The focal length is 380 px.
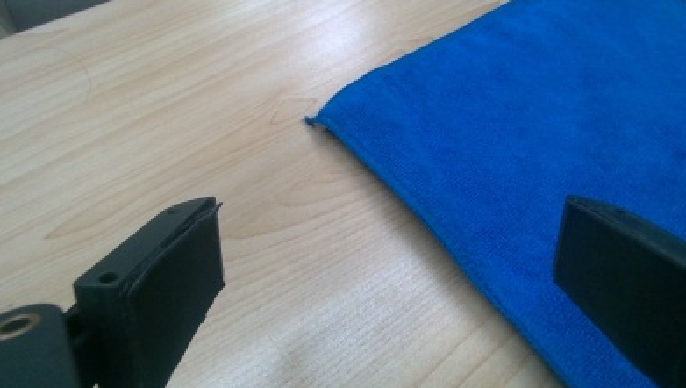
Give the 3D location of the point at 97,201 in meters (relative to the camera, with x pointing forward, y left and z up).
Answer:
(0.196, 0.127, -0.004)

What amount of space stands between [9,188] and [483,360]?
248mm

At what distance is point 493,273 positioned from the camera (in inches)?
6.74

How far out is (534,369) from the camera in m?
0.15

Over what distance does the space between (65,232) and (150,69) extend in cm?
12.0

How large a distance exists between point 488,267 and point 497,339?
31 millimetres

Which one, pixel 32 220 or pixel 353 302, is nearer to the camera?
pixel 353 302

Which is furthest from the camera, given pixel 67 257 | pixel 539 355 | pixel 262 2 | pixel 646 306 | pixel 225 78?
pixel 262 2

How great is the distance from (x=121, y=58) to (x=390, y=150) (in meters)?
0.19

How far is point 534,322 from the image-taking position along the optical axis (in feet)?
0.52

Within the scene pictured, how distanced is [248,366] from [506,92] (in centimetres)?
20.6

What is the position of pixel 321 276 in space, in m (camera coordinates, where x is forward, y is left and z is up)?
(0.174, 0.010, -0.038)

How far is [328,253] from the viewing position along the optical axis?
180 millimetres

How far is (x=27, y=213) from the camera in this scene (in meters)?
0.19

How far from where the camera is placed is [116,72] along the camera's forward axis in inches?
9.78

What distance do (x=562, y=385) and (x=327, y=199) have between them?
0.421 ft

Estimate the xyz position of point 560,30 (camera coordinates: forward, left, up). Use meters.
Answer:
(0.264, -0.153, 0.115)

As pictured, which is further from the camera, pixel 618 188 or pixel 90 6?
pixel 90 6

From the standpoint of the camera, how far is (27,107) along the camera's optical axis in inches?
9.15

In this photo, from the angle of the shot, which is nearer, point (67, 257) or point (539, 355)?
point (539, 355)

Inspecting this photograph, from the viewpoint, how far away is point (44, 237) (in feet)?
0.61

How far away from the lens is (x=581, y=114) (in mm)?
222

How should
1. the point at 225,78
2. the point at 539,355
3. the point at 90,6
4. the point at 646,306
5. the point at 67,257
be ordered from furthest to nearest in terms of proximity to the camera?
the point at 90,6 → the point at 225,78 → the point at 67,257 → the point at 539,355 → the point at 646,306
